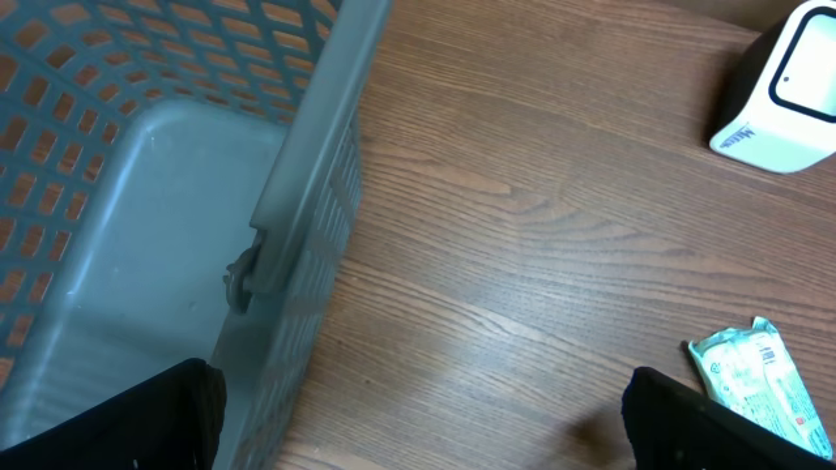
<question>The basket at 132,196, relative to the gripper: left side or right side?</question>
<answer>Left.</answer>
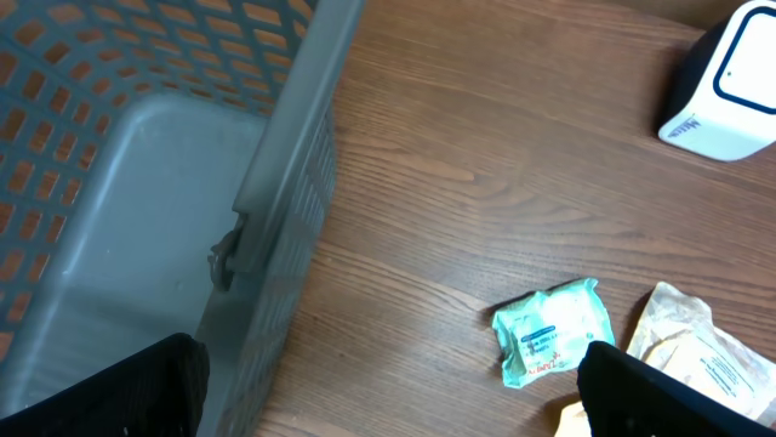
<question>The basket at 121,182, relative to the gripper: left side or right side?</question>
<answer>Left.</answer>
